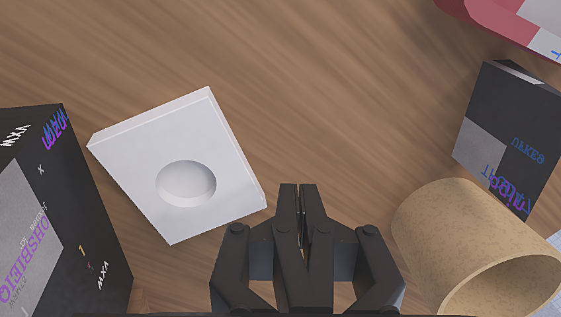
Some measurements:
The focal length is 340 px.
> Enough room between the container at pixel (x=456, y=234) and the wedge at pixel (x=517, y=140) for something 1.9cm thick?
No
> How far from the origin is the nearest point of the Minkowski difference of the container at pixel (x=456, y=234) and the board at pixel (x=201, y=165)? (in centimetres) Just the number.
8.1
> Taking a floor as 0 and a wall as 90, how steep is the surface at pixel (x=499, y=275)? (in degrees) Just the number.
86
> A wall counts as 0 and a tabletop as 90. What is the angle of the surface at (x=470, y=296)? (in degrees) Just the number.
3
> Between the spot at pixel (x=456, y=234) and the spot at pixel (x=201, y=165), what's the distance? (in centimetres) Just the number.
12.7
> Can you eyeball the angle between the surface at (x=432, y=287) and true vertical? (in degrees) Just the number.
2
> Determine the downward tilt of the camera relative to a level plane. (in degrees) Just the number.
56
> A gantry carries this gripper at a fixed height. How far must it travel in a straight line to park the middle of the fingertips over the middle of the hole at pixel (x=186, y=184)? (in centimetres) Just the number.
4.7
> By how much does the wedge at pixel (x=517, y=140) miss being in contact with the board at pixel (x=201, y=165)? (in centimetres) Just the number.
10.5
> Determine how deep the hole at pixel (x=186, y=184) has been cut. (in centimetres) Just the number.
0.7
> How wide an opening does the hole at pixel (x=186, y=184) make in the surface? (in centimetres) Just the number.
2.7
